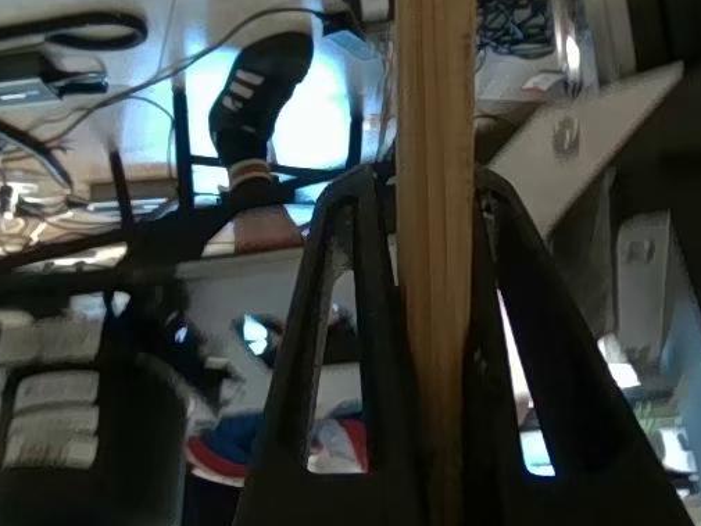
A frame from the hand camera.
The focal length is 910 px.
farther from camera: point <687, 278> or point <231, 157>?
point <231, 157>
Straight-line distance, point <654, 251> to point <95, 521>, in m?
0.236
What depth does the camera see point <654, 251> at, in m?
0.327
